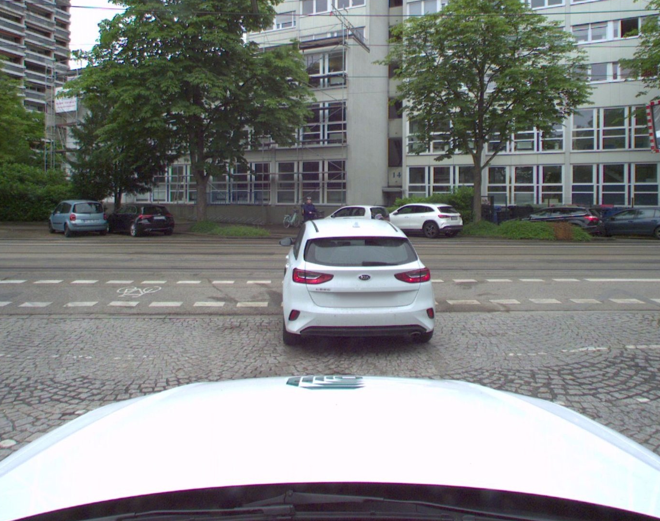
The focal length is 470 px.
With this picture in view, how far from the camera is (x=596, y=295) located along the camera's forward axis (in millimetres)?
8571

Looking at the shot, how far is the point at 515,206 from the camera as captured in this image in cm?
3324

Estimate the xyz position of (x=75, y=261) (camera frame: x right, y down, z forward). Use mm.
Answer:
(-6598, -3, 12008)

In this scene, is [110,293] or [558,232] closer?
[110,293]

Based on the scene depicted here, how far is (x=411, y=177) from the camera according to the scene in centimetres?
3602

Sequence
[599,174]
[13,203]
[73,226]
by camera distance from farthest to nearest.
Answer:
[599,174]
[13,203]
[73,226]

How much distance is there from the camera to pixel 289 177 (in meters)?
32.6

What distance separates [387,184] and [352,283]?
31785 mm

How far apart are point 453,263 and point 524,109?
15.0 m

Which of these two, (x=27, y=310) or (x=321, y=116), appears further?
(x=321, y=116)

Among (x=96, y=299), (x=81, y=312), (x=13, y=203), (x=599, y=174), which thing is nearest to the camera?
(x=81, y=312)

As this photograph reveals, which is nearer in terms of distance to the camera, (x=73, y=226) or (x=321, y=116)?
(x=73, y=226)

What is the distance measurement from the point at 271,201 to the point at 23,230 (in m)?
14.3

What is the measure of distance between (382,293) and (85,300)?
548 centimetres

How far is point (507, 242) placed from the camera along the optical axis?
19178 mm

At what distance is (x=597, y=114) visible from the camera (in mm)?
30664

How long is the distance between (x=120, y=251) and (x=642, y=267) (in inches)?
565

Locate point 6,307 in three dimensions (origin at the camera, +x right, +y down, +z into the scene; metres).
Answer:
(-5.19, 0.71, 7.50)

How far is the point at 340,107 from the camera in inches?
1104

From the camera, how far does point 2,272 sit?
33.8ft

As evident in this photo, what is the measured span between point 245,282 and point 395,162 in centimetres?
3210

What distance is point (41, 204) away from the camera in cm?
2596

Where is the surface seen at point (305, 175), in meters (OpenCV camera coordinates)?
(-1.93, -6.44, 34.94)
